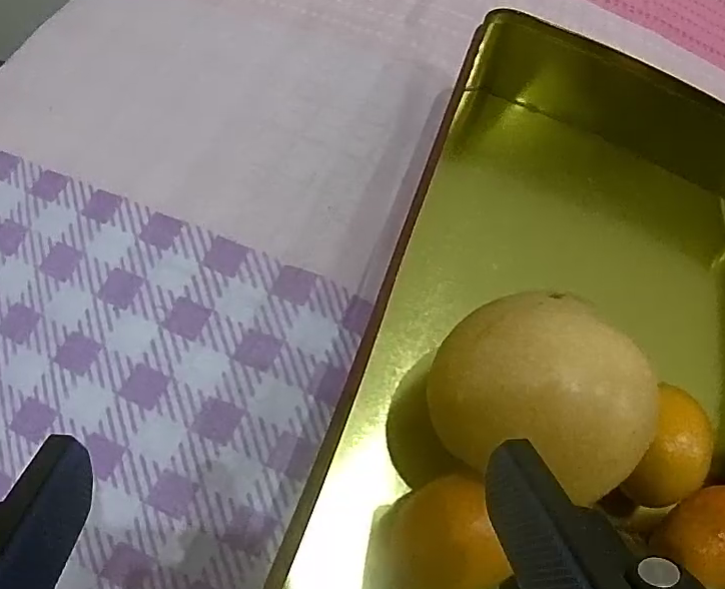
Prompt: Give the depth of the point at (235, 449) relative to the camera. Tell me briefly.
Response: Measured from the camera, the point at (235, 449) is 17.5 centimeters away.

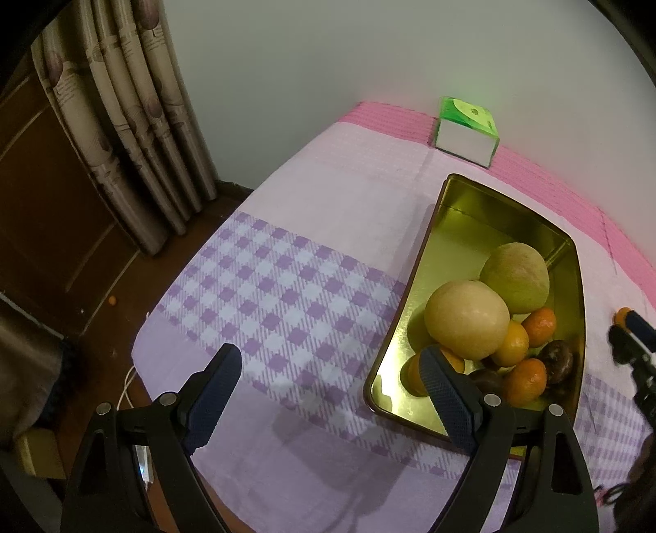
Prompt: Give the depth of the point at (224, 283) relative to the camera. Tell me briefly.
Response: Measured from the camera, the point at (224, 283) is 21.6 centimeters away.

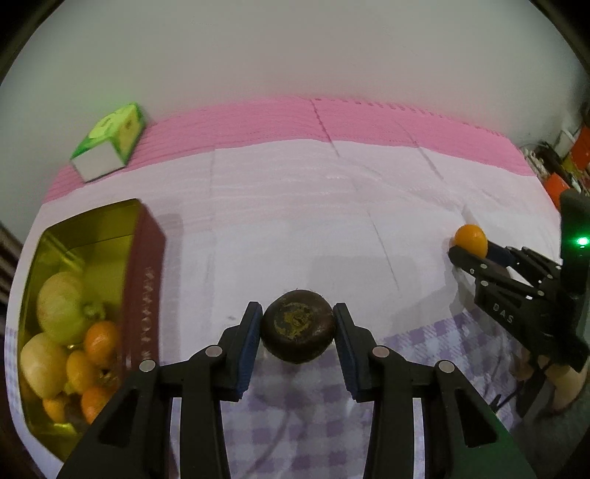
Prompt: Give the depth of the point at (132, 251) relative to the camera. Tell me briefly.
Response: Measured from the camera, the point at (132, 251) is 12.8 centimeters away.

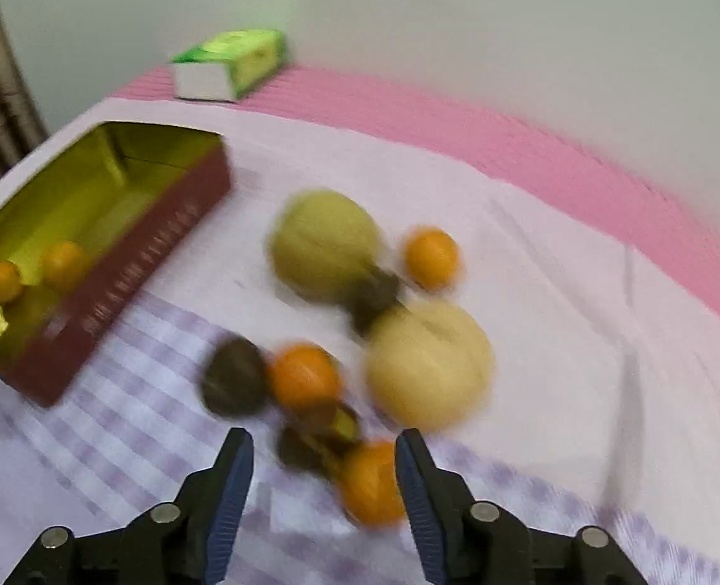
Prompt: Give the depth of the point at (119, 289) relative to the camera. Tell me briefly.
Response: Measured from the camera, the point at (119, 289) is 21.1 centimeters away.

